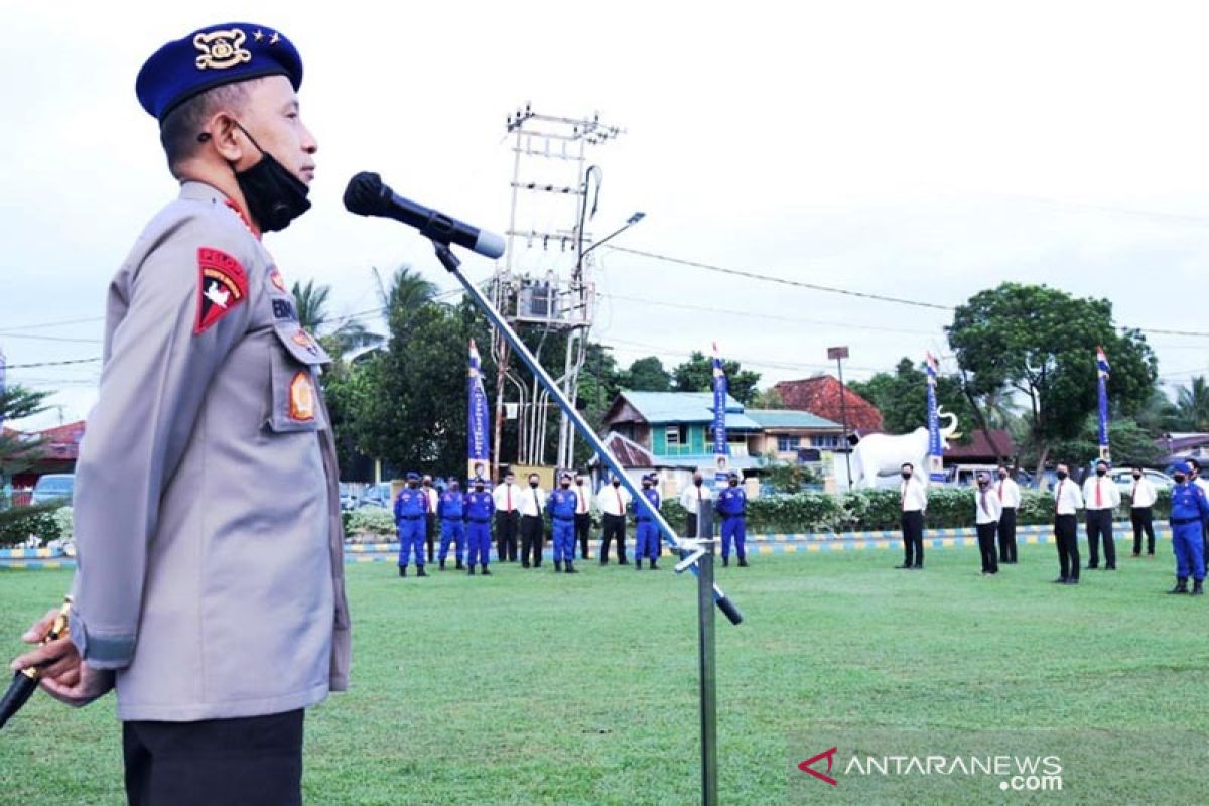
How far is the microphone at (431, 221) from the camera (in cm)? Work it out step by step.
Edges: (345, 188), (505, 243)
True size across the line of sight ≈ 38.3 cm
Apparent size = sqrt((505 - 345)^2 + (243 - 188)^2) = 169 px
Focal length ≈ 1150 px
Depth = focal length * true size / apparent size = 1150 * 38.3 / 169 = 260.6 cm
